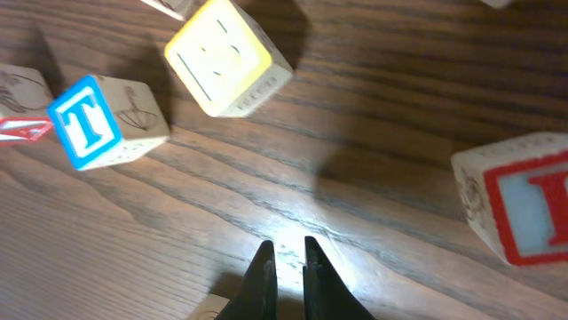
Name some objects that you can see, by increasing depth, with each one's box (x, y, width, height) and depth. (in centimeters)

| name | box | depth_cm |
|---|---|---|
| red letter block | [452, 133, 116, 133] | 7.6 |
| yellow letter block | [165, 0, 128, 117] | 9.4 |
| blue letter block | [48, 76, 74, 94] | 11.6 |
| red letter block | [0, 64, 52, 82] | 14.3 |

